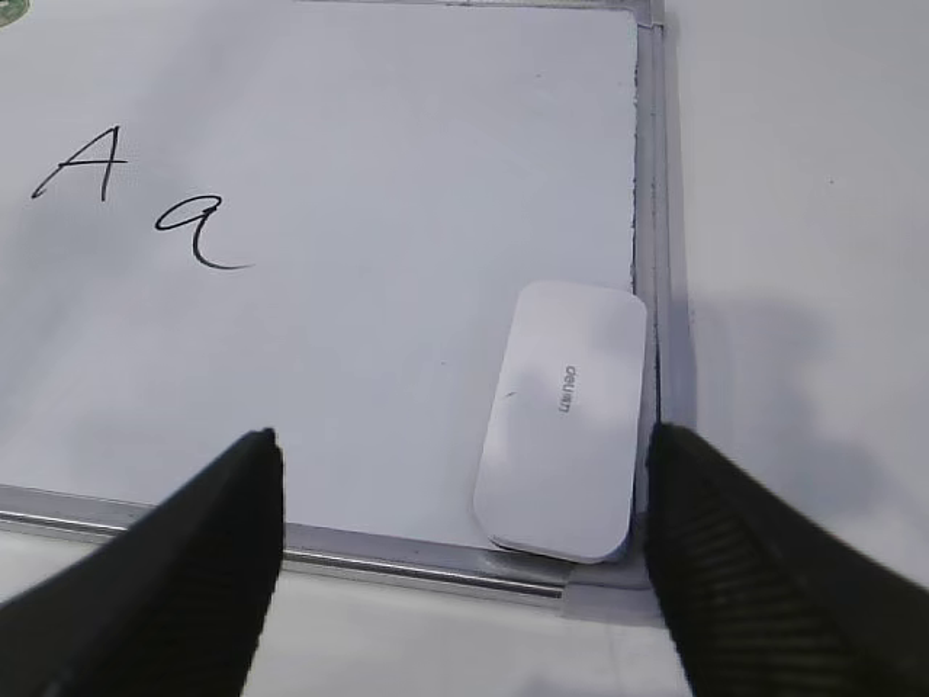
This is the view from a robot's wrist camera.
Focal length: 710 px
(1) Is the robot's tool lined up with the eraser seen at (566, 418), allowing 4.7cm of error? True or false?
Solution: False
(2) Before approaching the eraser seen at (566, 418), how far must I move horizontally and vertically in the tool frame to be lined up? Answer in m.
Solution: Right: 0.048m and down: 0.090m
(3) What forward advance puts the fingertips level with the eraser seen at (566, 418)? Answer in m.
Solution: 0.159m
